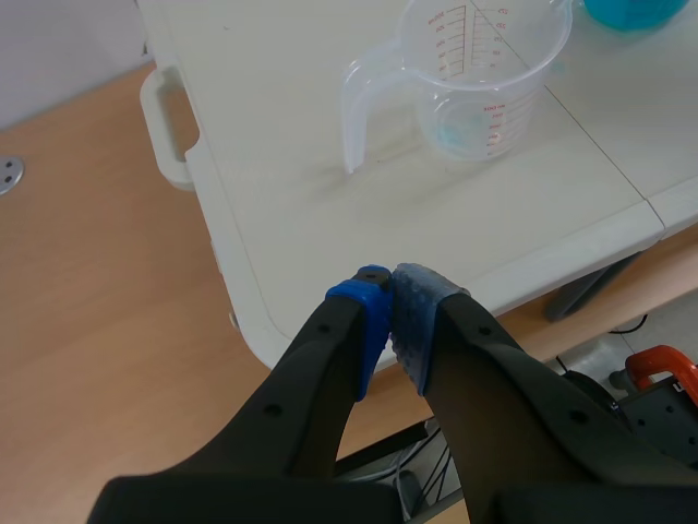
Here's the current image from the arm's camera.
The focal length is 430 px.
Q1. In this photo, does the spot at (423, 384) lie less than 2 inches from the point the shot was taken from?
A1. No

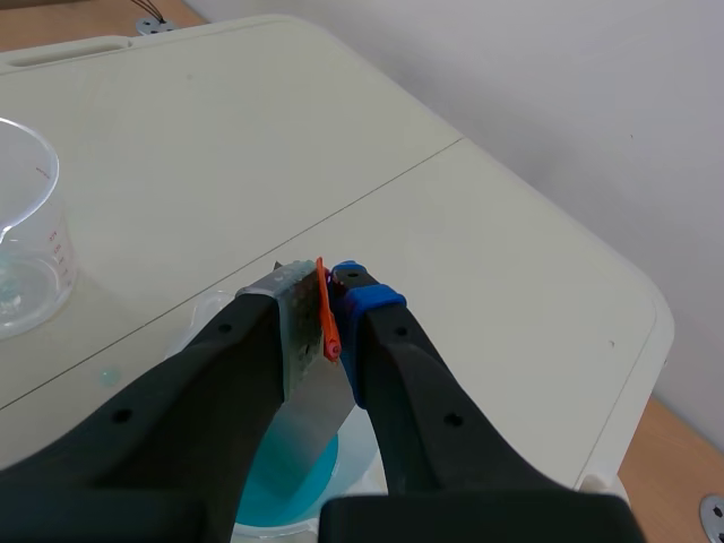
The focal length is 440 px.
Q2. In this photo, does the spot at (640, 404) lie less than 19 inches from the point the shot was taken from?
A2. Yes

